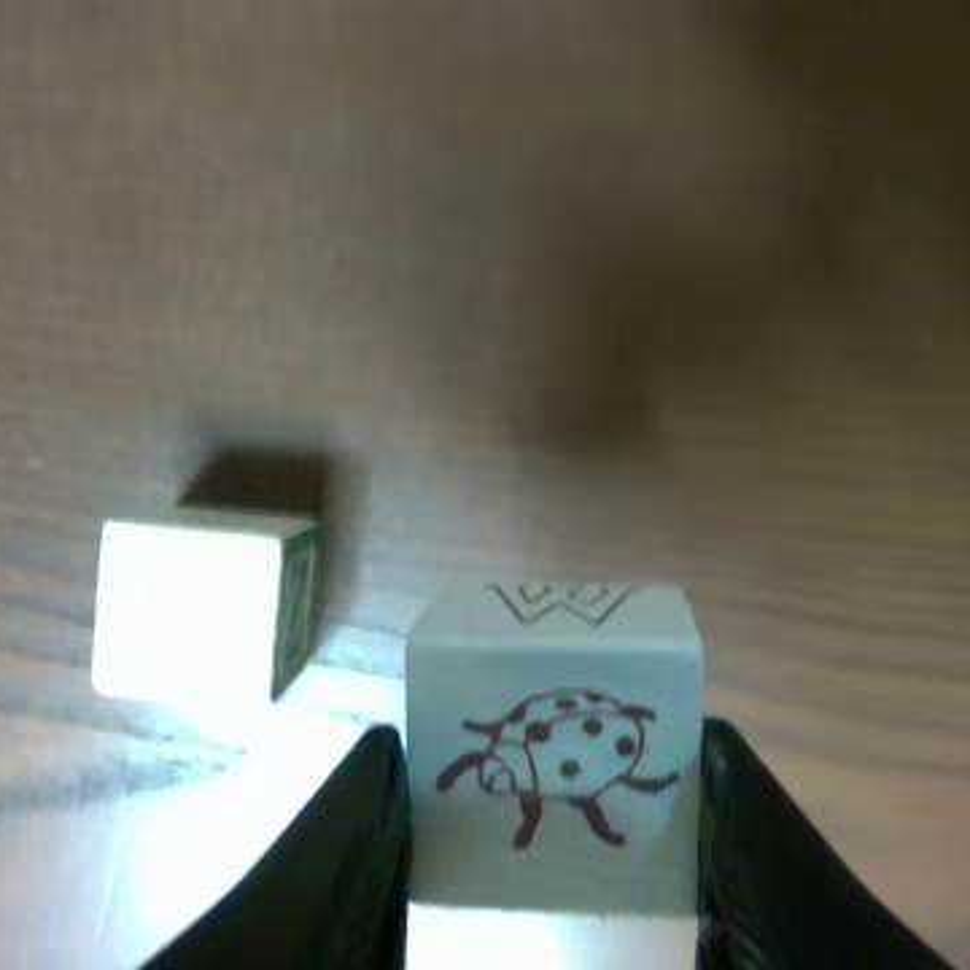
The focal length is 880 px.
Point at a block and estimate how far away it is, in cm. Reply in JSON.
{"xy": [553, 664], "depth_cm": 8.9}
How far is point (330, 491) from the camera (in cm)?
17.5
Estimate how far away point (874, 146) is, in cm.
17.4
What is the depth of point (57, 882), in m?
0.18
